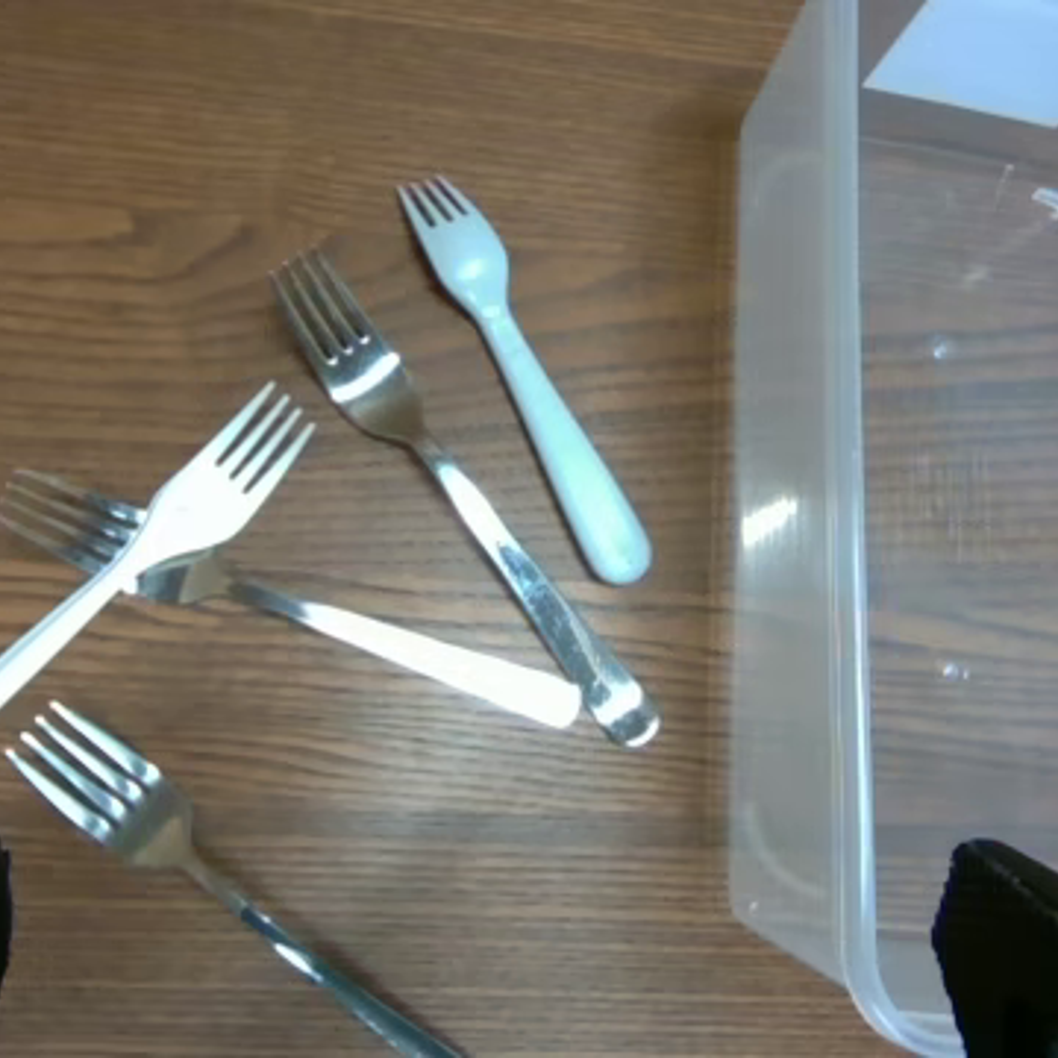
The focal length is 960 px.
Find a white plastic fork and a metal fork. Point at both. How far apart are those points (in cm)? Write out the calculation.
White plastic fork: at (459, 239), depth ≈ 32.7 cm
Metal fork: at (354, 362), depth ≈ 31.5 cm
Offset in the image plane ≈ 5.6 cm
Depth offset = 32.7 - 31.5 = 1.2 cm
Total distance = √(offset in the image plane² + depth offset²) = √(5.6² + 1.2²) = 5.7 cm
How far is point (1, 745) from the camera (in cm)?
27.9
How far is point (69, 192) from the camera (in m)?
0.323
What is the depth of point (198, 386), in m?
0.313
